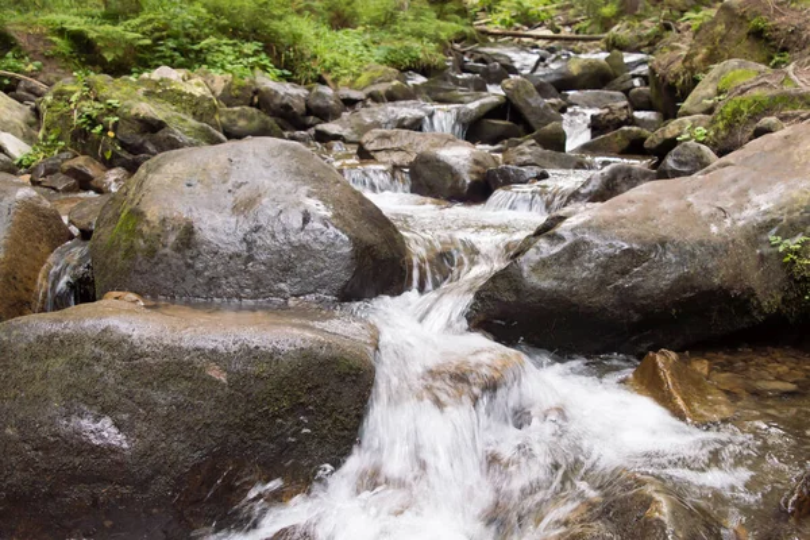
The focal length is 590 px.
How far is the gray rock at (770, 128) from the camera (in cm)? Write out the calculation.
Edges: (751, 133), (783, 122)
True size ≈ 34.8 cm
Size in the image = √((783 − 751)² + (133 − 122)²) = 34 px
Distance from the camera = focal length × true size / size in the image = 590 × 34.8 / 34 = 603.9 cm
